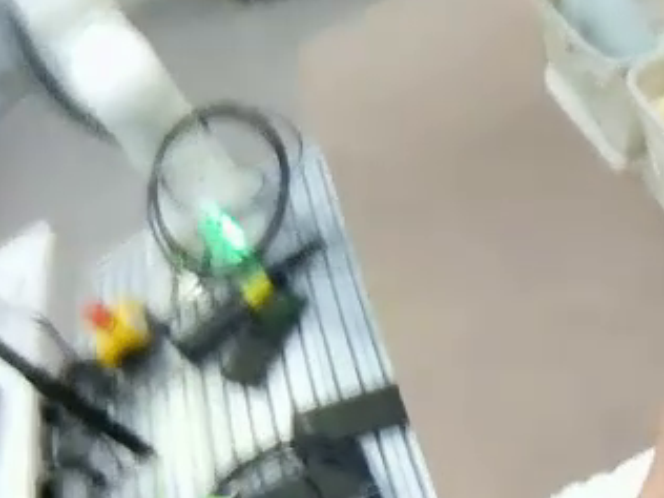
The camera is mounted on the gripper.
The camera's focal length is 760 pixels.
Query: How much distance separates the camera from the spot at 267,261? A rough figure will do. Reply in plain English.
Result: The camera sees the spot at 267,261 at a depth of 108 cm.
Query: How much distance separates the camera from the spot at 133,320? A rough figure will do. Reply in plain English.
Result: The camera sees the spot at 133,320 at a depth of 106 cm.
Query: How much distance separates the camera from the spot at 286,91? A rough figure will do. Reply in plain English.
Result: The camera sees the spot at 286,91 at a depth of 288 cm.
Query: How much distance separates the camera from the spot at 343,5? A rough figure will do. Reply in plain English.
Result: The camera sees the spot at 343,5 at a depth of 318 cm.
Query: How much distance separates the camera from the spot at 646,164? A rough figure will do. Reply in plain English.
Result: The camera sees the spot at 646,164 at a depth of 69 cm.
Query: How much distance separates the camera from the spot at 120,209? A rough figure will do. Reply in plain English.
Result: The camera sees the spot at 120,209 at a depth of 286 cm.
